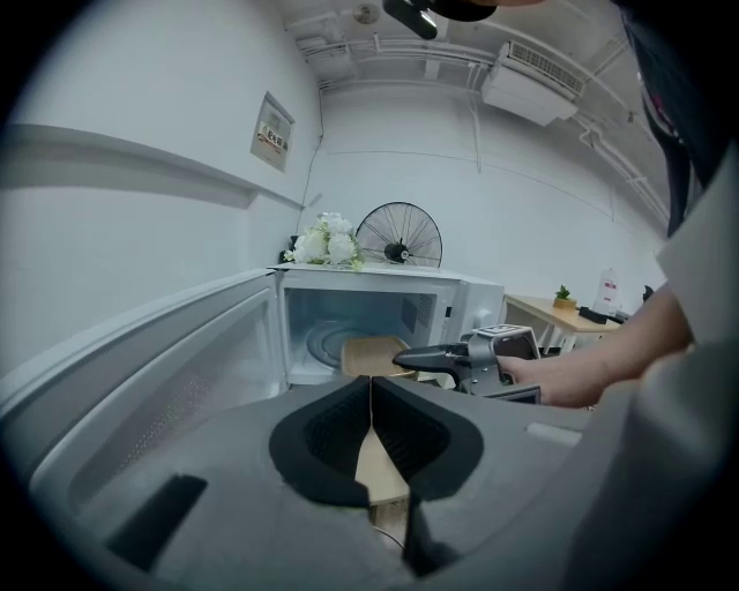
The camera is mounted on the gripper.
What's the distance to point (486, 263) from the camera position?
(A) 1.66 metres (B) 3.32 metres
(A)
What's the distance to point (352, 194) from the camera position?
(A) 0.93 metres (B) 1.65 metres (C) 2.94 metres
(B)
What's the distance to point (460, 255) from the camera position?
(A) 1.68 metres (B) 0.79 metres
(A)
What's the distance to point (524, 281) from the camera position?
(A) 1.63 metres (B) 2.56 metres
(A)
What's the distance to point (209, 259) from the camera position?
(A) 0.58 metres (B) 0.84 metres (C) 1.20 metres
(B)
